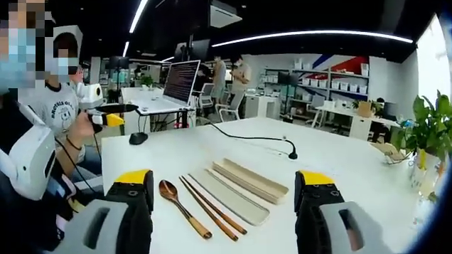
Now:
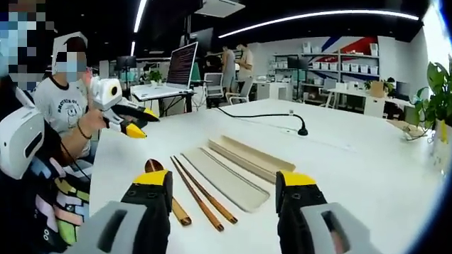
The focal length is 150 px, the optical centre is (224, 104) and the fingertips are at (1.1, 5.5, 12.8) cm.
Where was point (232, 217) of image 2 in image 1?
[243, 229]
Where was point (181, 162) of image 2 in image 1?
[190, 182]
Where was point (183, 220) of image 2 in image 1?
[205, 235]
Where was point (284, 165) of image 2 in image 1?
[279, 188]
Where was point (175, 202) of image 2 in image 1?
[193, 219]
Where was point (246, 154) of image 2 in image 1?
[247, 177]
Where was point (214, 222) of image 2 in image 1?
[230, 234]
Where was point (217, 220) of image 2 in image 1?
[232, 233]
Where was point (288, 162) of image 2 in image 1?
[282, 185]
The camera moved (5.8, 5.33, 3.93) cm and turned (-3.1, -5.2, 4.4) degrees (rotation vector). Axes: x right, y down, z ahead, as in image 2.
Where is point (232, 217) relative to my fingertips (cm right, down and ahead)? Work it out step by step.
Match in image 1: (243, 229)
Lens distortion: too large to triangulate
Depth ≈ 16.5 cm
Right of the camera ≈ 1.1 cm
Down from the camera ≈ 15.6 cm
Offset = (right, down, depth) - fingertips = (1.1, 15.6, 16.5) - (1.1, 5.5, 12.8) = (0.0, 10.1, 3.7) cm
Between the fingers? no
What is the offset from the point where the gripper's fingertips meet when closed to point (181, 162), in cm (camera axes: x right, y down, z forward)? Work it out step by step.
Match in image 1: (190, 182)
Lens distortion: significant, but it mostly cancels in the depth
With the camera's turn undone = (190, 182) rotated by (3.1, 5.2, -4.4) degrees = (210, 173)
Parallax in x = 210 - 181 = 29 px
Pixels from centre = 210 - 224 = -14 px
Depth = (focal length × move right - pixels from centre × move ahead) / parallax = (150 × 5.8 - (-14) × 3.93) / 29 = (870 - (-55.02)) / 29 = 925.02 / 29 = 31.9 cm
Right of the camera ≈ -9.9 cm
Down from the camera ≈ 13.3 cm
Offset = (right, down, depth) - fingertips = (-9.9, 13.3, 31.9) - (1.1, 5.5, 12.8) = (-11.0, 7.8, 19.1) cm
Between the fingers? no
